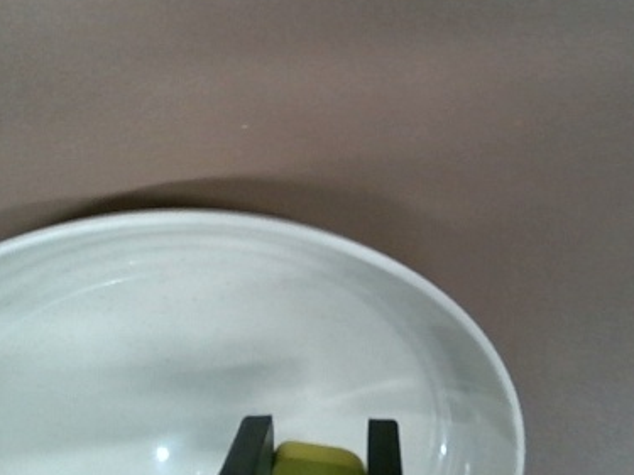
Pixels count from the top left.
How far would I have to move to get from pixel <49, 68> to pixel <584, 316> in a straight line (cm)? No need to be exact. ~17 centimetres
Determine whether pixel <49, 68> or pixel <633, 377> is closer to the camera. pixel <49, 68>
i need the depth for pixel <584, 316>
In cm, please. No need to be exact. ~20 centimetres
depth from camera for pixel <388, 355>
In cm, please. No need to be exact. ~19 centimetres
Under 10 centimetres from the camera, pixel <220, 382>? no
